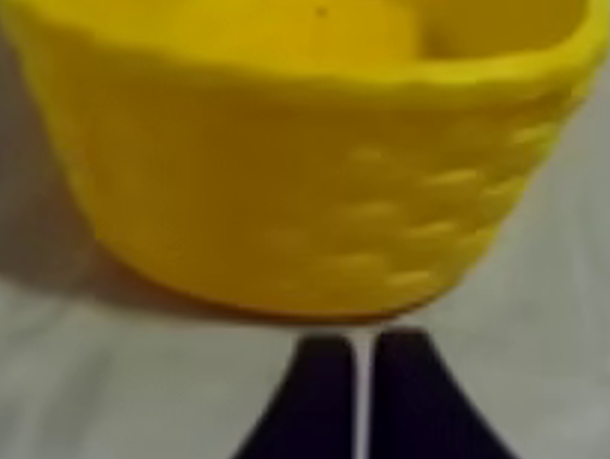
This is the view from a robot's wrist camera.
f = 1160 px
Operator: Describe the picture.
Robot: A yellow basket with a woven-look texture sits on a pale surface, with two dark gripper fingers in front of it.
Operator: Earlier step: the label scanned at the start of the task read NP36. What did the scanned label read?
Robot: The scanned label read NP36.
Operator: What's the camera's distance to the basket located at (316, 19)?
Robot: approximately 0.516 meters
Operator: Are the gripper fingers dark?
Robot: Yes, the gripper fingers are dark.
